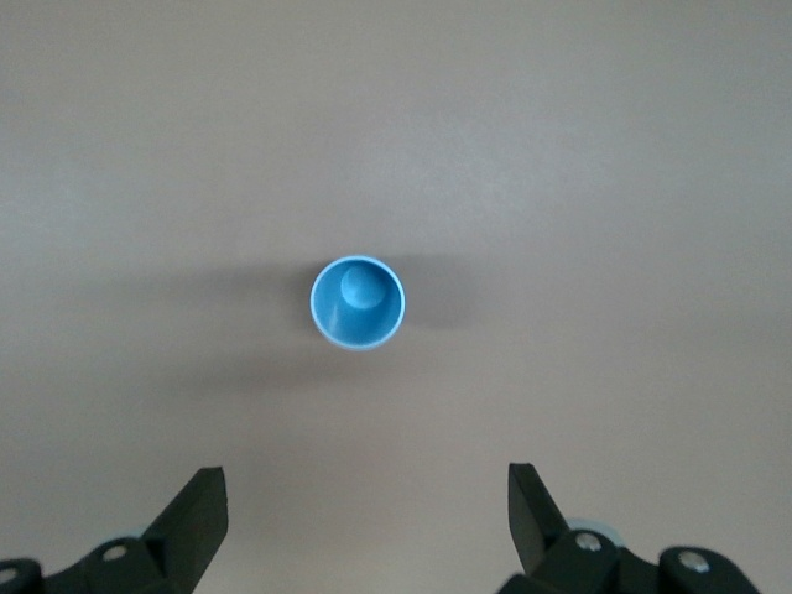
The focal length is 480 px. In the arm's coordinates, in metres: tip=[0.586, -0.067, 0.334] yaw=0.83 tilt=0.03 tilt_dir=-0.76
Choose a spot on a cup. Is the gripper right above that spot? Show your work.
Cup: pixel (359, 302)
Spot straight below the gripper: (384, 318)
Error right in the image ≈ -0.026 m
Error up in the image ≈ 0.010 m
Image right, in the arm's axes = (cos(yaw), sin(yaw)) = (cos(0.83), sin(0.83)) = (0.675, 0.738)
Image up, in the arm's axes = (-sin(yaw), cos(yaw)) = (-0.738, 0.675)
Move = error right · image right + error up · image up = -0.026 · (0.675, 0.738) + 0.010 · (-0.738, 0.675) = (-0.025, -0.012) m
New position = tip + move = (0.586, -0.067) + (-0.025, -0.012) = (0.561, -0.079) m
Length of the move = √((-0.025)² + (-0.012)²) = 0.028 m
Lined up (within 0.02 m)? 0.028 ≥ 0.02, so no
